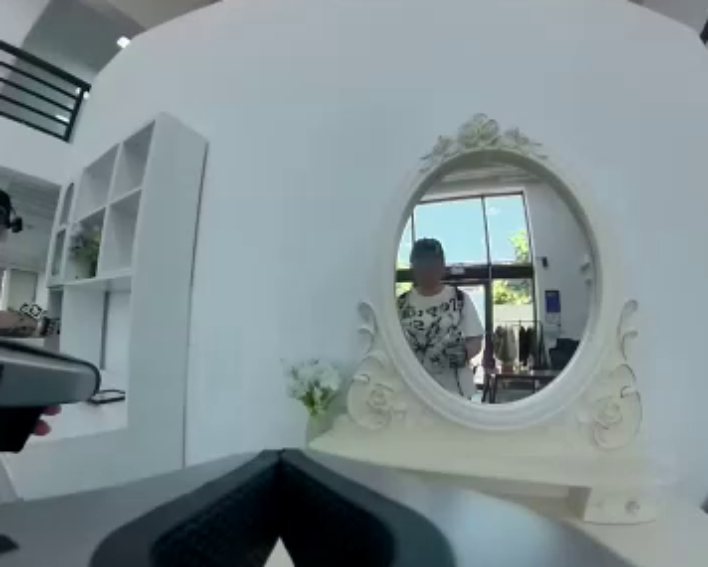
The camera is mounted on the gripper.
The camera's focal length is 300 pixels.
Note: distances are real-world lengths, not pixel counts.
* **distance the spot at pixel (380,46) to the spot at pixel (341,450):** 120.2 cm
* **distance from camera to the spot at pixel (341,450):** 57.4 cm
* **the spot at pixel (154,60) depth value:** 153.4 cm
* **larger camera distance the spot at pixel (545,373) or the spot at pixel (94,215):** the spot at pixel (94,215)
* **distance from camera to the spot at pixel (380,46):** 90.9 cm
